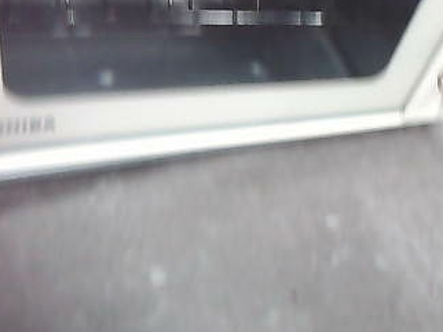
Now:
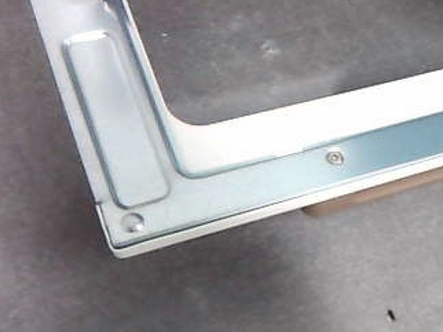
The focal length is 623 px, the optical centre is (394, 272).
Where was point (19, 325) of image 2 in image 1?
out of view
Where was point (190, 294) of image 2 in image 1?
out of view
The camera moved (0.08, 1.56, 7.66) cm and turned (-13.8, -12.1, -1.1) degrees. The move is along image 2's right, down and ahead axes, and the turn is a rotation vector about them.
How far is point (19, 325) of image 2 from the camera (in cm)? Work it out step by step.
In image 1: out of view, so can't triangulate
Estimated depth: about 23.7 cm
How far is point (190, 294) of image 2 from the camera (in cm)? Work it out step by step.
In image 1: out of view, so can't triangulate
Estimated depth: about 25.6 cm
